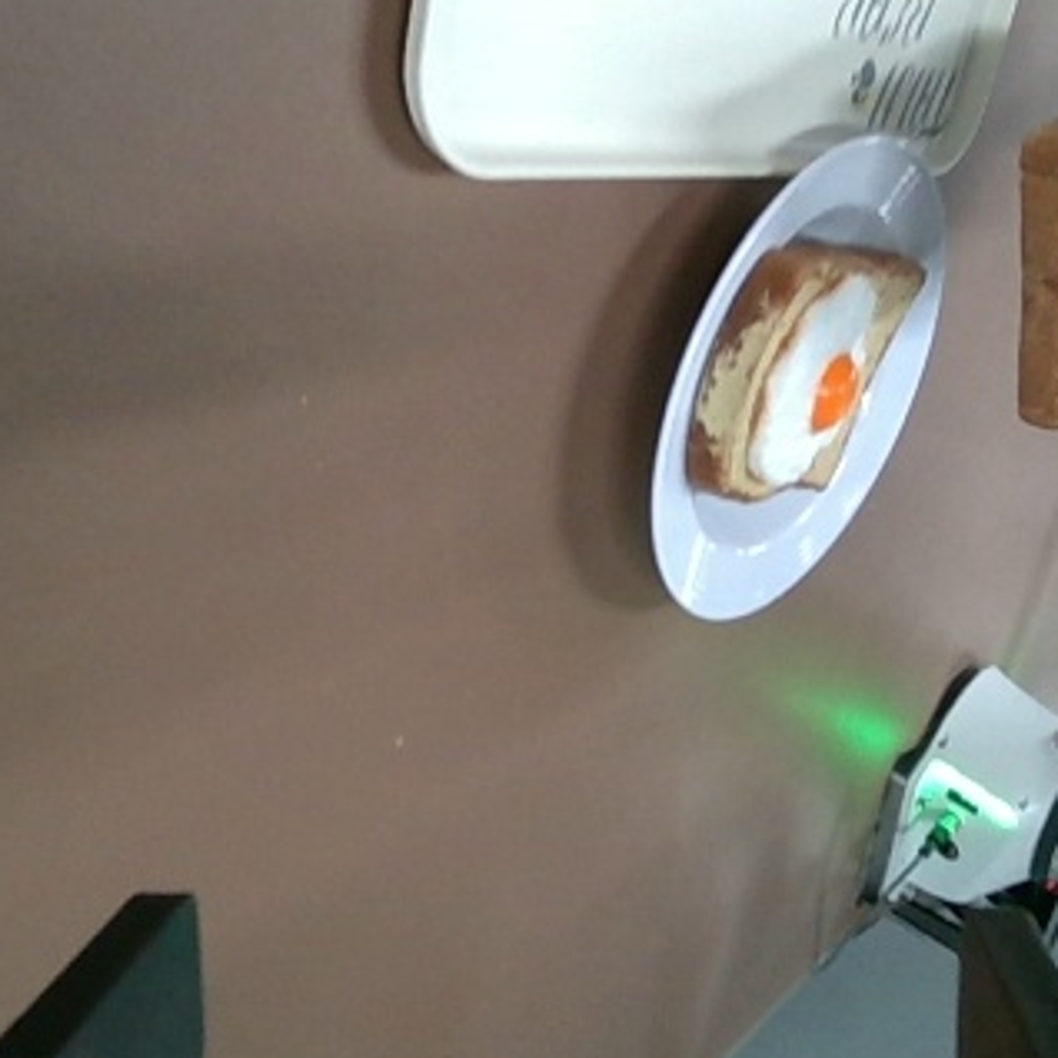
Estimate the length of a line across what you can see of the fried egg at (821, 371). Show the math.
Physical size: about 9.1 cm
Edge pixels: (767, 481), (867, 281)
Size in pixels = sqrt((867 - 767)^2 + (481 - 281)^2) = 224 px
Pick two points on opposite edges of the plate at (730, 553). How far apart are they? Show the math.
Physical size: about 21.6 cm
Edge pixels: (698, 616), (897, 140)
Size in pixels = sqrt((897 - 698)^2 + (616 - 140)^2) = 516 px
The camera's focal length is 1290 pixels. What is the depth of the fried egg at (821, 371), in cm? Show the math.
Distance from the camera = focal length * physical size / size in pixels = 1290 * 9.1 / 224 = 52.4 cm
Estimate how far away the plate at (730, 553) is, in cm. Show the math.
Distance from the camera = focal length * physical size / size in pixels = 1290 * 21.6 / 516 = 54.0 cm
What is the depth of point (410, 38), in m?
0.34
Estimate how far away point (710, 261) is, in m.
0.52
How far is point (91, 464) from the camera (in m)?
0.32
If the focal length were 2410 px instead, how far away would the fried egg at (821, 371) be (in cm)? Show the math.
Distance from the camera = focal length * physical size / size in pixels = 2410 * 9.1 / 224 = 97.9 cm
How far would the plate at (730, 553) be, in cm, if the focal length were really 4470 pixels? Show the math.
Distance from the camera = focal length * physical size / size in pixels = 4470 * 21.6 / 516 = 187.1 cm
